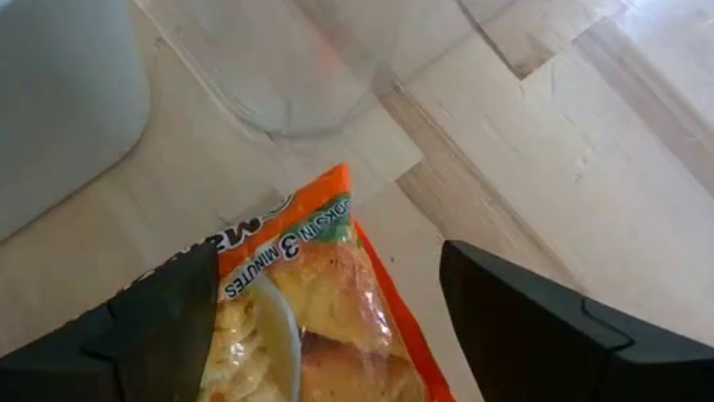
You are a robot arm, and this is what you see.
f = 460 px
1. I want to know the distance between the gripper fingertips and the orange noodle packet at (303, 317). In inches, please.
0.6 inches
